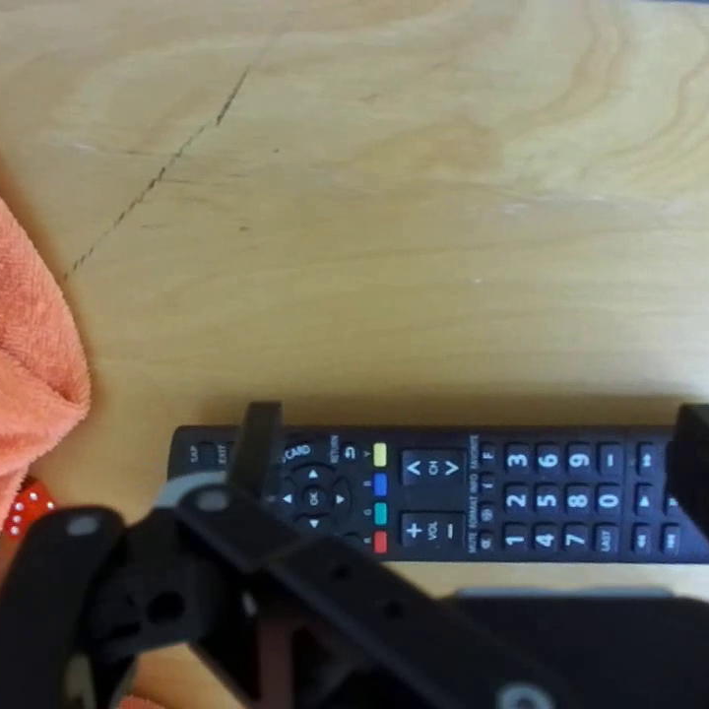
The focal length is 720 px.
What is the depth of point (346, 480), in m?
0.255
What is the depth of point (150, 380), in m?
0.280
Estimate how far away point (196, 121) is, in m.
0.261
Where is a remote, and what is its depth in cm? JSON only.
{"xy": [425, 493], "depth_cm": 25.4}
